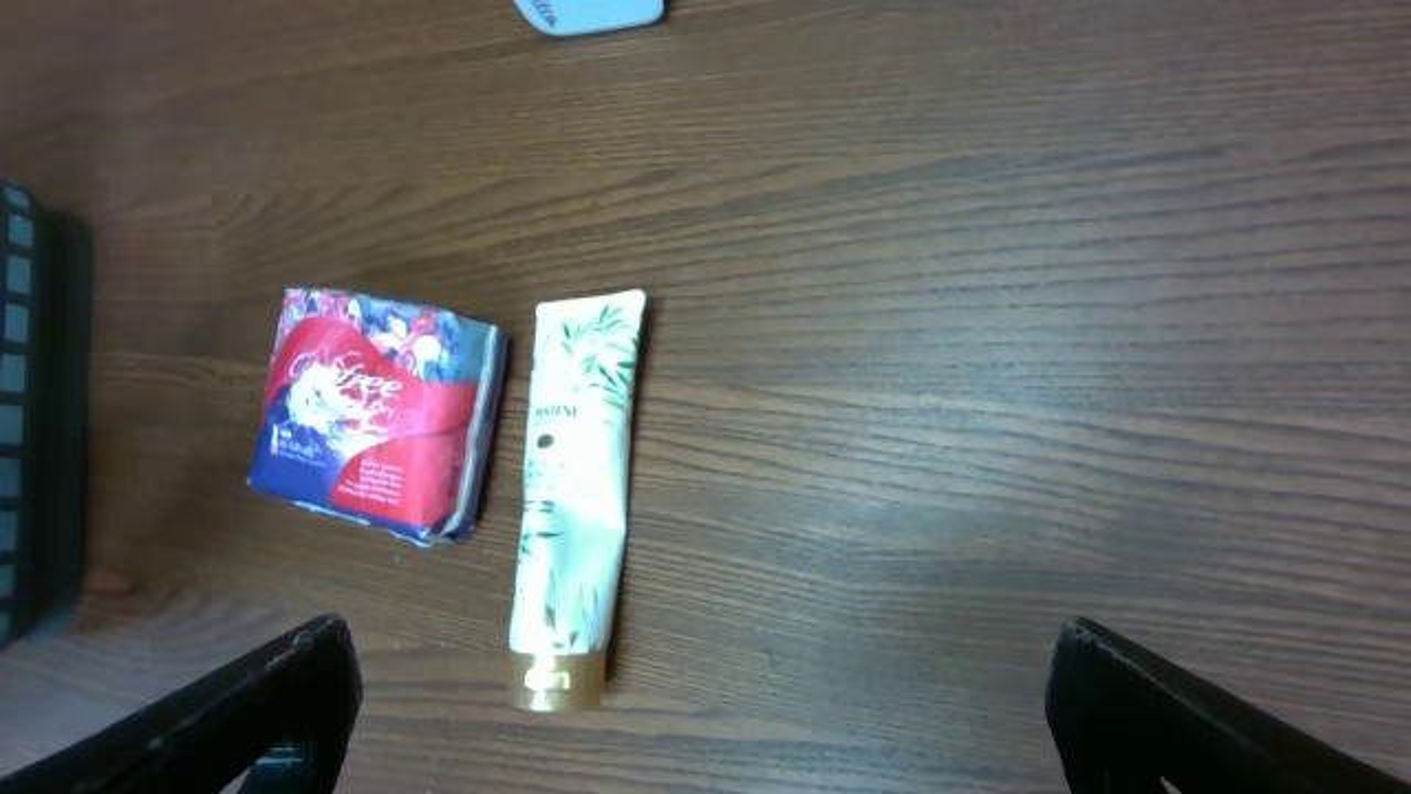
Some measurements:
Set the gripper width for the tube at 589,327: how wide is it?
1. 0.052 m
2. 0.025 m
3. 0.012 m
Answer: 1
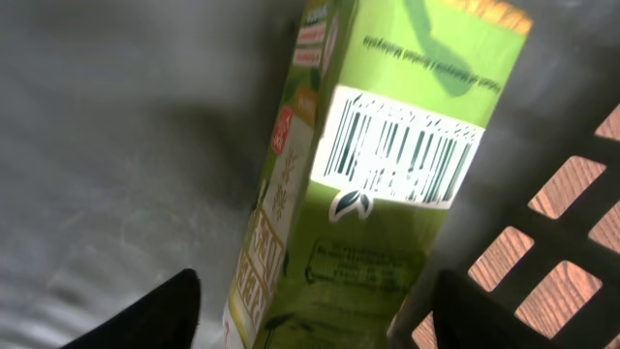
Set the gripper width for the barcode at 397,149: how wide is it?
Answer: 0.019 m.
